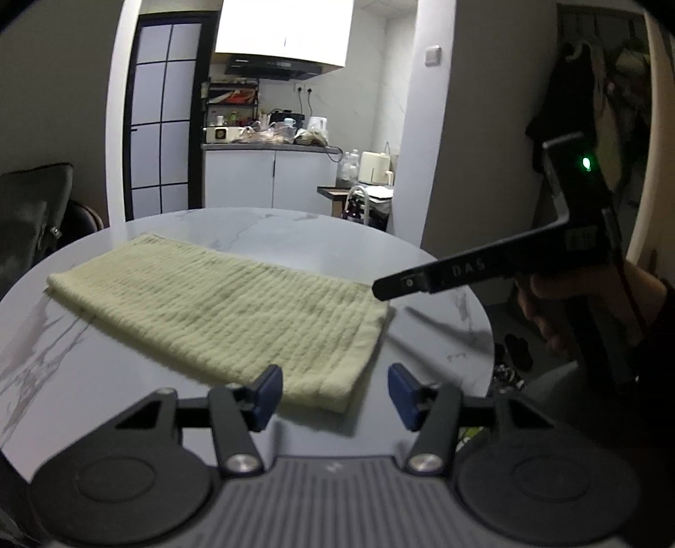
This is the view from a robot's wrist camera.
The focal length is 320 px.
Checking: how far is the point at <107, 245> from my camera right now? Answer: 35.1 cm
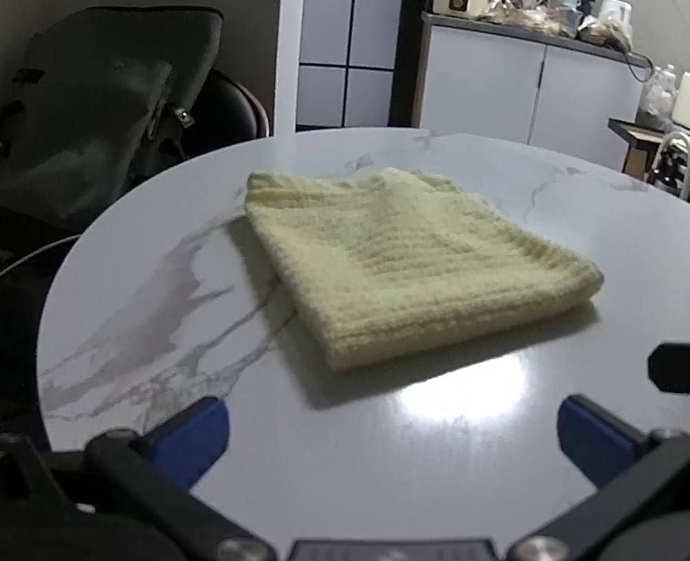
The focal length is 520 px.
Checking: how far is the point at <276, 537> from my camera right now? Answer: 14.7 cm
